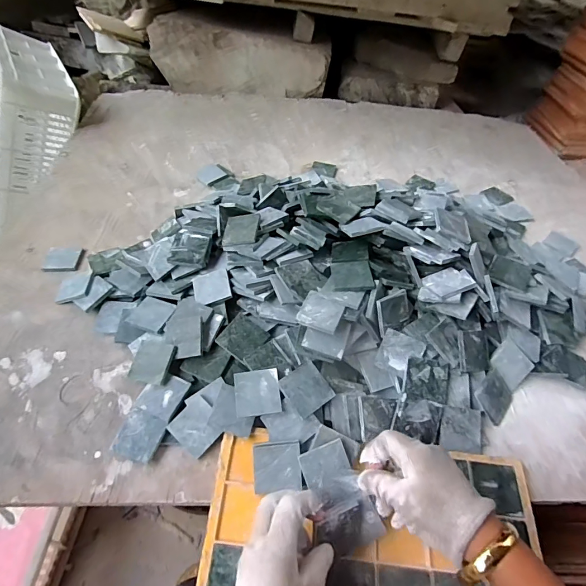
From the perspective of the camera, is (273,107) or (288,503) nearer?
(288,503)

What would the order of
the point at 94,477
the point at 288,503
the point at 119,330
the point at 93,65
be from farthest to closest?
the point at 93,65
the point at 119,330
the point at 94,477
the point at 288,503

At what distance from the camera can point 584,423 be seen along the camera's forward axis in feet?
1.587

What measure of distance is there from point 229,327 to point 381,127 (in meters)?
0.687

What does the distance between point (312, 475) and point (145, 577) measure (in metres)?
0.568

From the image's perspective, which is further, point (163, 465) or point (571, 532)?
point (571, 532)

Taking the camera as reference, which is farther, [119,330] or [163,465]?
[119,330]

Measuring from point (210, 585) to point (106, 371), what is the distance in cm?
26.3

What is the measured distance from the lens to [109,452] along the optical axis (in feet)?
1.414

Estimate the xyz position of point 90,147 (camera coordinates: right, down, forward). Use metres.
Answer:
(-0.412, -0.297, 0.792)

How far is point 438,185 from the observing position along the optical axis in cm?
79.5

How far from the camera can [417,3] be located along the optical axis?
0.839 metres

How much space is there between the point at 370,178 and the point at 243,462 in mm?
607

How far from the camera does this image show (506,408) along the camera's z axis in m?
0.486

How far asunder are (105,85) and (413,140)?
2.576 ft

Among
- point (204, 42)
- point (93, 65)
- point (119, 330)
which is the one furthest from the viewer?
point (93, 65)

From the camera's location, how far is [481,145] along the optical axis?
92.6cm

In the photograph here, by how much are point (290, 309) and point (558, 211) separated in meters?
0.610

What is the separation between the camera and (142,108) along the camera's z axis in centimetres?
90.3

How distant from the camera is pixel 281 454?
414 mm

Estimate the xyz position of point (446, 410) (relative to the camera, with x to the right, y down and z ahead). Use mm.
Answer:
(174, 134, 453)

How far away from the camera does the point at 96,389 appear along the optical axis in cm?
47.5

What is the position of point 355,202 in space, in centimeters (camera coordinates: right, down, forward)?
(9.1, -13.2, 57.3)
